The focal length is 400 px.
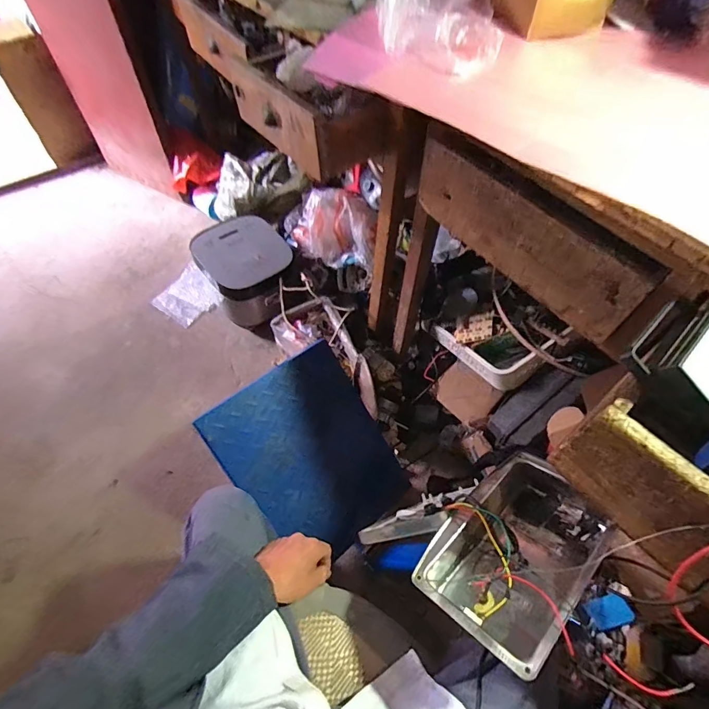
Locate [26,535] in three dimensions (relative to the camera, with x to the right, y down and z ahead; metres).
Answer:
(-0.784, 0.434, 0.958)

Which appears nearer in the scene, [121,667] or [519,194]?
[121,667]

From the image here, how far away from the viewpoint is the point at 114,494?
40.22 inches

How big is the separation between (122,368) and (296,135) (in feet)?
2.918

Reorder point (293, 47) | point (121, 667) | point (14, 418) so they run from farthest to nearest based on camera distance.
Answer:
point (14, 418) > point (293, 47) > point (121, 667)

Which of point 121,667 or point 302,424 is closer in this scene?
point 121,667

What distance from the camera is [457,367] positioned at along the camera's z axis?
3.437 ft

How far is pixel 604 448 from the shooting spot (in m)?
0.391

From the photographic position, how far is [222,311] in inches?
55.91

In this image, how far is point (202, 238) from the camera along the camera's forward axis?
4.015 feet

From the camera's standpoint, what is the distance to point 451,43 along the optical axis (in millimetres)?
593

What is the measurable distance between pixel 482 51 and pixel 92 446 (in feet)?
4.219

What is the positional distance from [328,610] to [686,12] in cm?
103.9

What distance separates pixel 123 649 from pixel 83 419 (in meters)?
1.055

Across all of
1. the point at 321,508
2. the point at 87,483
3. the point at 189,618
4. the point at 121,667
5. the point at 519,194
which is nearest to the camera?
the point at 121,667

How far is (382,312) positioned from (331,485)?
1.778ft

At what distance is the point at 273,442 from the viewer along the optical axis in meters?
0.855

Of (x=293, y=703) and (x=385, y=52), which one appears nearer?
(x=293, y=703)

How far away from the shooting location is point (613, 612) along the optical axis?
890 mm

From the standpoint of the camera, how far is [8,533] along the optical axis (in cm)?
95.8

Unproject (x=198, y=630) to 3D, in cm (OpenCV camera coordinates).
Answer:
(-15.6, 27.6, 39.5)

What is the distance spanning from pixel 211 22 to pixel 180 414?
1.003 meters

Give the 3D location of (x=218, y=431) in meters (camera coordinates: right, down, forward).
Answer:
(-0.279, 0.158, 0.814)
